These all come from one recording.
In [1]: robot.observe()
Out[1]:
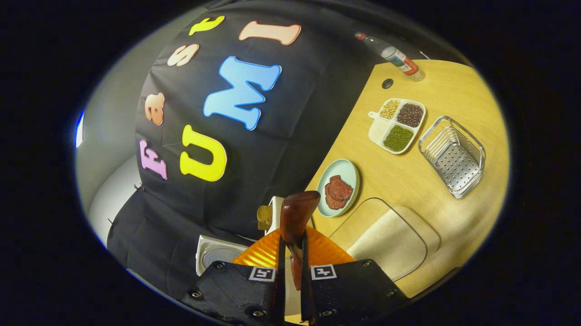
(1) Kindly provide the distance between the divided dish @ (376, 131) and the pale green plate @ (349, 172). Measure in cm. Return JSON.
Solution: {"answer_cm": 16.3}
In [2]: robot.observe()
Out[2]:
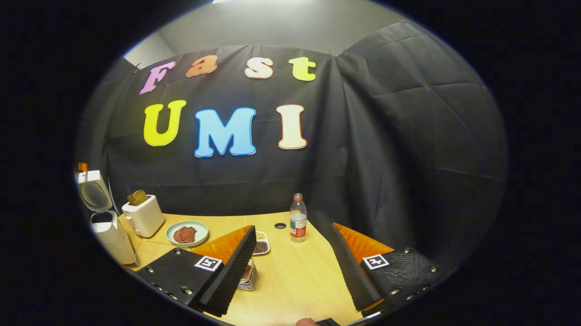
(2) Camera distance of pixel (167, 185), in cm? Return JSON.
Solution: {"answer_cm": 61.0}
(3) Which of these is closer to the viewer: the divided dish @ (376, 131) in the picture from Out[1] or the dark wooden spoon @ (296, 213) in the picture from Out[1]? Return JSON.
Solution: {"answer": "dark wooden spoon"}
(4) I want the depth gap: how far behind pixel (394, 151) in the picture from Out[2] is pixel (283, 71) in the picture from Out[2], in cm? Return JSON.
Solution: {"answer_cm": 23.3}
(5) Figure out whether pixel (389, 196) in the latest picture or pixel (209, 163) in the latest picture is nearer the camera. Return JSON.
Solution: {"answer": "pixel (389, 196) in the latest picture"}
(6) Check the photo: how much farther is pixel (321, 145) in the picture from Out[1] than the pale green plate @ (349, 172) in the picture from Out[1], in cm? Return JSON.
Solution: {"answer_cm": 23.1}
